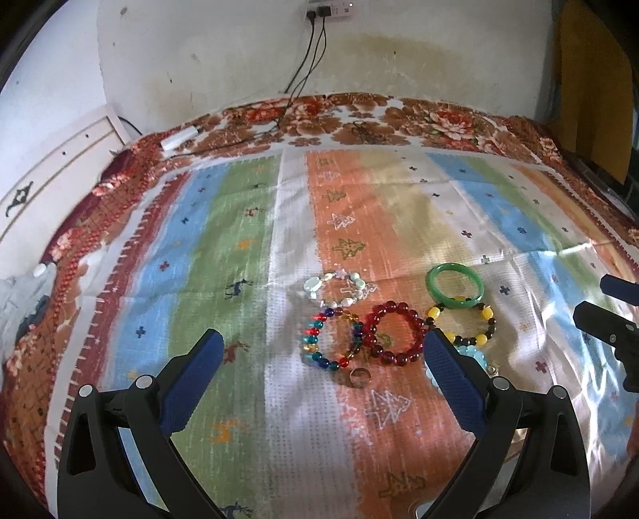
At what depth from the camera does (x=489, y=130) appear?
0.683 meters

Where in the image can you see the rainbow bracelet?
(332, 340)

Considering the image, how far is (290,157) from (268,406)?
0.513 meters

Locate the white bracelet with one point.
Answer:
(339, 288)

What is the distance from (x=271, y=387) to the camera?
0.648ft

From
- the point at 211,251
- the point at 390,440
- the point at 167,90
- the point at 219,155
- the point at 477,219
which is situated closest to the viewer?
the point at 390,440

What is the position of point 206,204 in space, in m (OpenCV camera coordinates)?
(-0.222, -0.112, 0.417)

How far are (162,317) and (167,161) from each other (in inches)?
23.22

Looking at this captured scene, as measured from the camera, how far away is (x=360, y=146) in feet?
1.920

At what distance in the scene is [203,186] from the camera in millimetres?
472

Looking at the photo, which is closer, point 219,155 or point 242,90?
point 219,155

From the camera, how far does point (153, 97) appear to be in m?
0.650

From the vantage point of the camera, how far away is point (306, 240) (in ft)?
1.112

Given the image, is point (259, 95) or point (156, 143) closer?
point (156, 143)

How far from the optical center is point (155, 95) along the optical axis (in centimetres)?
64.6

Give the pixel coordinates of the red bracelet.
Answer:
(395, 334)

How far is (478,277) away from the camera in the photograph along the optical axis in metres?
0.268

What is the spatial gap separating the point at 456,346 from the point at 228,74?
1.032m

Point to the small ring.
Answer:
[359,376]

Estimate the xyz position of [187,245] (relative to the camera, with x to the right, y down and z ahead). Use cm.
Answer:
(-21.3, -2.8, 34.0)

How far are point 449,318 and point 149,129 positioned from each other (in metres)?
1.214
